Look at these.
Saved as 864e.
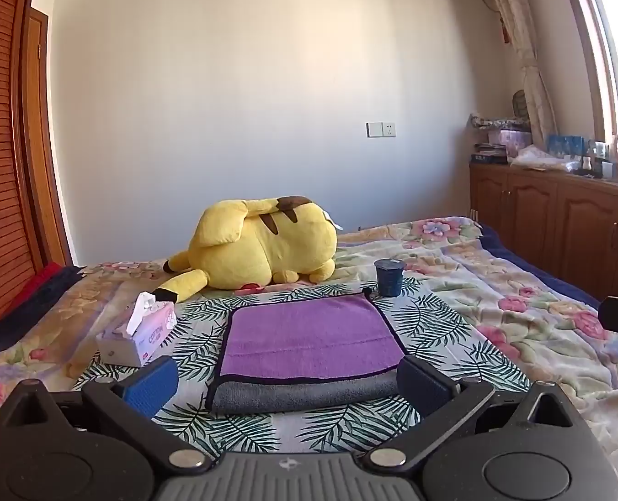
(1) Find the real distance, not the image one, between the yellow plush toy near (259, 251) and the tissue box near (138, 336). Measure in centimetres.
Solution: 41.2 centimetres
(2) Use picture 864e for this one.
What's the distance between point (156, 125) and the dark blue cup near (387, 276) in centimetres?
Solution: 159.8 centimetres
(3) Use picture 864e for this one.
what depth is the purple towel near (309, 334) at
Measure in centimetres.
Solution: 56.7 centimetres
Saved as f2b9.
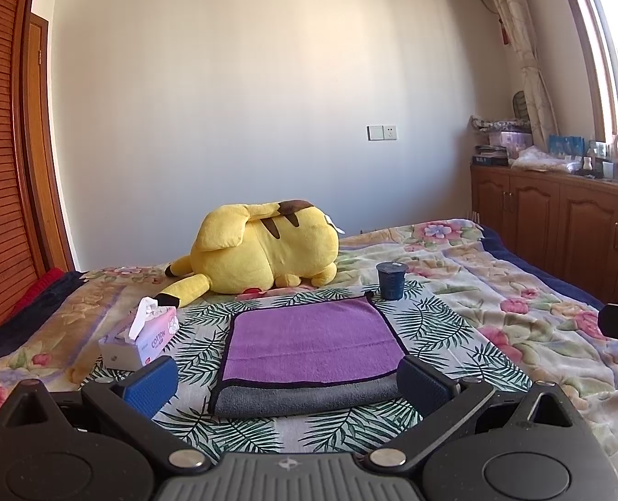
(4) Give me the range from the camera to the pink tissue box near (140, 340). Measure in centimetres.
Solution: 48.6 centimetres
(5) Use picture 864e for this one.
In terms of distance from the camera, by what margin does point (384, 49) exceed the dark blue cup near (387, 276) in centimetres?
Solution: 101.7 centimetres
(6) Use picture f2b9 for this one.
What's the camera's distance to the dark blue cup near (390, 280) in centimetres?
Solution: 68.8 centimetres
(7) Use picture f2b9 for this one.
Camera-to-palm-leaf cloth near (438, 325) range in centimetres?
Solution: 57.7 centimetres
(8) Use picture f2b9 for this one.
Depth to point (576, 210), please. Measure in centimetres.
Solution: 111.2 centimetres
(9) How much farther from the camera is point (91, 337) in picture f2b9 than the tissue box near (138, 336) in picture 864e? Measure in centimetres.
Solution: 12.9 centimetres
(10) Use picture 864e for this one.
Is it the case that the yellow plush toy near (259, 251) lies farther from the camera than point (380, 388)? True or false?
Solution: true
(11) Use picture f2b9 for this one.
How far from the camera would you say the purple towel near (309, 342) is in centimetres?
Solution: 54.7 centimetres
